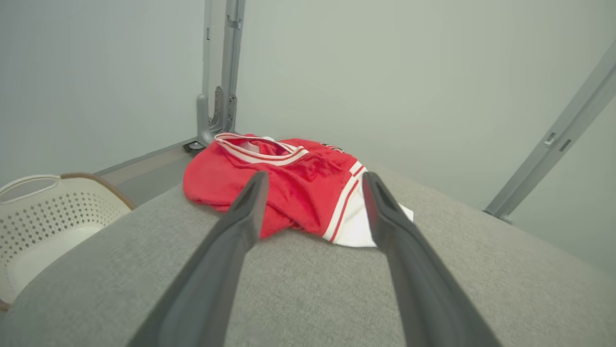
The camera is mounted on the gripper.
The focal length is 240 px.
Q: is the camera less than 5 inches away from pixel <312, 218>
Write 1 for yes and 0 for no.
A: 0
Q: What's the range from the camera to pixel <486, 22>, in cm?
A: 48.8 centimetres.
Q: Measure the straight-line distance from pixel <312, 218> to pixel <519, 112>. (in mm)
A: 583 millimetres.
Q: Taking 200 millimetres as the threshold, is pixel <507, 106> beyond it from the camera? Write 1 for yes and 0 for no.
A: 1
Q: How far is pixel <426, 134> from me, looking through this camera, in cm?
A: 62.1 centimetres.
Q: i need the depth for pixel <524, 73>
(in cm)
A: 49.7 centimetres.
